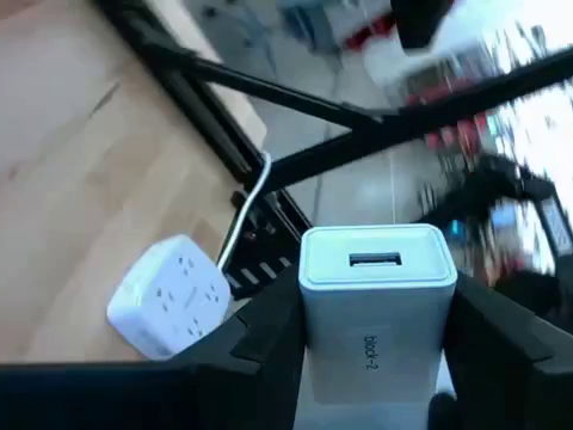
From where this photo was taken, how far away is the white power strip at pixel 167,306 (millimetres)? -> 361 mm
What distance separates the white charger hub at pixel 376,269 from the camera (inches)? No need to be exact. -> 3 in
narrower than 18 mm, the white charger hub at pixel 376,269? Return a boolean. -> false
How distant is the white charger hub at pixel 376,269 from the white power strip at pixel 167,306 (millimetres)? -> 327 mm
